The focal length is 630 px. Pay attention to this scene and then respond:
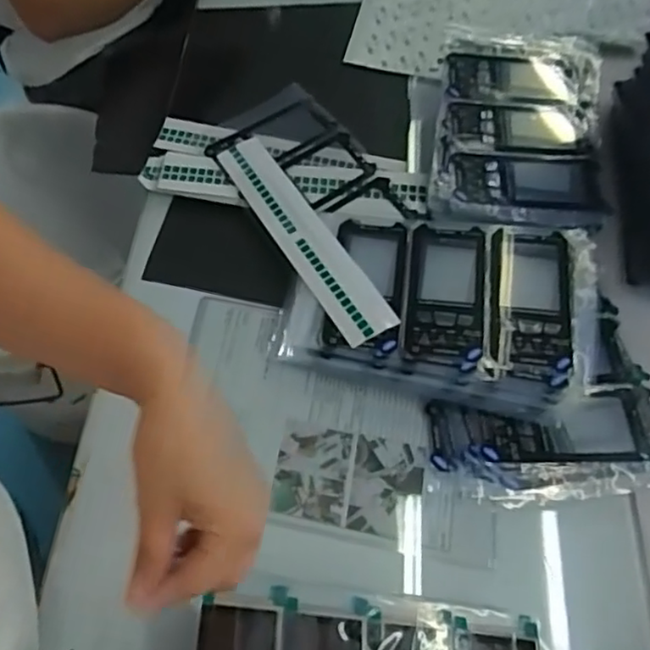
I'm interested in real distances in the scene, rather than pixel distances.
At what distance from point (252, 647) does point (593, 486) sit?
0.332 metres

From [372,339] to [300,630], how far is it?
10.46 inches

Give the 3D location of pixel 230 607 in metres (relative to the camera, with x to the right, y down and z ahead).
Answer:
(-0.066, 0.193, 0.415)

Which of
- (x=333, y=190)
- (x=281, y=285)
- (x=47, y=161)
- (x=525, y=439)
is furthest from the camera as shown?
(x=47, y=161)

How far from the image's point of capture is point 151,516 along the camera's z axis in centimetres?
31.4

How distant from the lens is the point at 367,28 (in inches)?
34.91

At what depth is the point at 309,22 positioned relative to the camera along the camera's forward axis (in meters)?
1.048

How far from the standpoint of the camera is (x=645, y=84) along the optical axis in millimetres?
780

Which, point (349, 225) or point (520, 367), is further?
point (349, 225)

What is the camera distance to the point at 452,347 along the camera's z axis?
588 mm

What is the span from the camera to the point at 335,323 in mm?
602

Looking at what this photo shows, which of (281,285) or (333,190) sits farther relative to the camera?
(333,190)

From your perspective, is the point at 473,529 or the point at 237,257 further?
the point at 237,257

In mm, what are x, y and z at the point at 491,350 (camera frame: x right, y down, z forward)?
(146, 24, 584)

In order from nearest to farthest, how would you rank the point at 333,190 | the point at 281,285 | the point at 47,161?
the point at 281,285 < the point at 333,190 < the point at 47,161

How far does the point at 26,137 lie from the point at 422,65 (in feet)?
2.475

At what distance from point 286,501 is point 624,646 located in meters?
0.290

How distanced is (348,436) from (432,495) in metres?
0.090

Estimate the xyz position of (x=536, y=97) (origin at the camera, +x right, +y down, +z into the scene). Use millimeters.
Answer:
(233, -255, 757)

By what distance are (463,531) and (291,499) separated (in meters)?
0.149

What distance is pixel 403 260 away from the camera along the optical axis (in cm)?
64.2

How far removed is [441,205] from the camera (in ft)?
2.245

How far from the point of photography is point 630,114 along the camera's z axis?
0.820 metres
